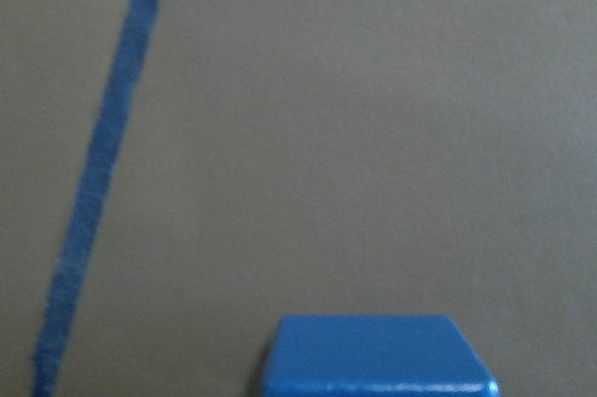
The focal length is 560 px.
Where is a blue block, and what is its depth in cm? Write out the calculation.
Pixel: (352, 380)
Edge pixels: (265, 381), (494, 381)
Span in the image = 494 − 265 = 229 px
Real span ≈ 5.3 cm
Depth = focal length × real span ÷ span in the image = 560 × 5.3 ÷ 229 = 13.0 cm
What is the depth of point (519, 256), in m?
0.18
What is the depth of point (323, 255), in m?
0.18
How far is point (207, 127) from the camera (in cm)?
18.1
